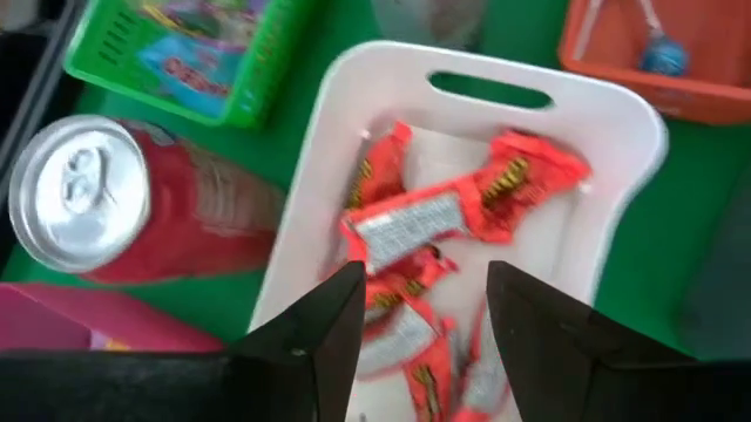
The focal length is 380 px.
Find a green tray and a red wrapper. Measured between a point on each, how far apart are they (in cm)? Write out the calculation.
Green tray: pixel (115, 33), depth ≈ 23.2 cm
Red wrapper: pixel (379, 183), depth ≈ 20.7 cm
Gap across the image ≈ 18.9 cm
Depth gap = 23.2 - 20.7 = 2.5 cm
Distance = √(gap across the image² + depth gap²) = √(18.9² + 2.5²) = 19.1 cm
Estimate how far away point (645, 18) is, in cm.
21.7
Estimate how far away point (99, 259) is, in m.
0.126
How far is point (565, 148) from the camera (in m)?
0.191
